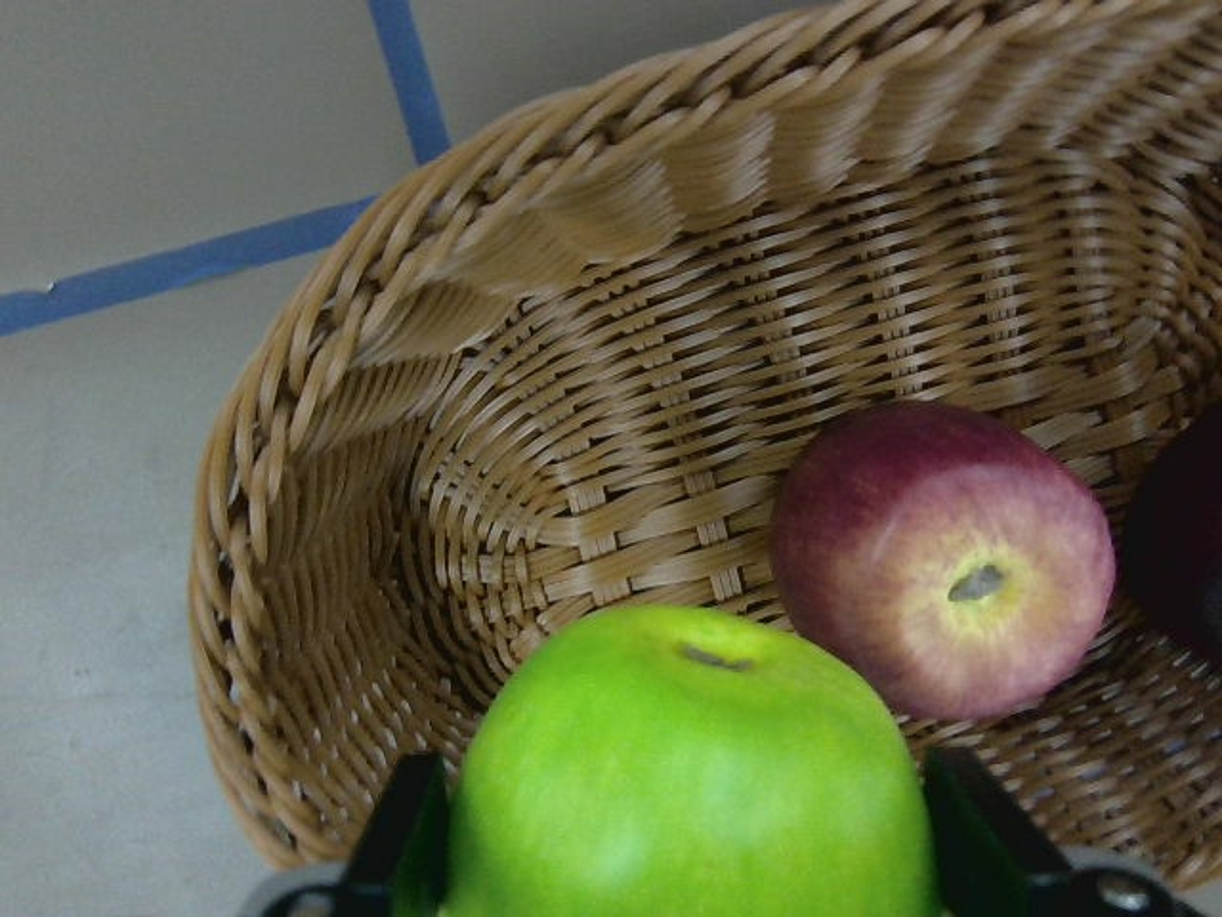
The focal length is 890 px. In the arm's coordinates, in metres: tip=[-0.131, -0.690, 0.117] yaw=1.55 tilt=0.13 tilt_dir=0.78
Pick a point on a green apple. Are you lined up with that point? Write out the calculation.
Green apple: pixel (688, 784)
Spot straight below the gripper: (680, 778)
Gap right in the picture ~ -0.003 m
Gap up in the picture ~ 0.014 m
Picture right, in the arm's axes = (cos(yaw), sin(yaw)) = (cos(1.55), sin(1.55)) = (0.021, 1.000)
Picture up, in the arm's axes = (-sin(yaw), cos(yaw)) = (-1.000, 0.021)
Move = gap right * picture right + gap up * picture up = -0.003 * (0.021, 1.000) + 0.014 * (-1.000, 0.021) = (-0.014, -0.003) m
New position = tip + move = (-0.131, -0.690) + (-0.014, -0.003) = (-0.145, -0.693) m
Length of the move = sqrt((-0.014)**2 + (-0.003)**2) = 0.014 m
Lined up (within 0.02 m)? 0.014 < 0.02, so yes
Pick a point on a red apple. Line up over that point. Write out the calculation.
Red apple: pixel (946, 554)
Spot straight below the gripper: (680, 778)
Gap right in the picture ~ 0.062 m
Gap up in the picture ~ 0.028 m
Picture right, in the arm's axes = (cos(yaw), sin(yaw)) = (cos(1.55), sin(1.55)) = (0.021, 1.000)
Picture up, in the arm's axes = (-sin(yaw), cos(yaw)) = (-1.000, 0.021)
Move = gap right * picture right + gap up * picture up = 0.062 * (0.021, 1.000) + 0.028 * (-1.000, 0.021) = (-0.027, 0.063) m
New position = tip + move = (-0.131, -0.690) + (-0.027, 0.063) = (-0.158, -0.627) m
Length of the move = sqrt((-0.027)**2 + 0.063**2) = 0.069 m
Already lined up (within 0.02 m)? 0.069 >= 0.02, so no
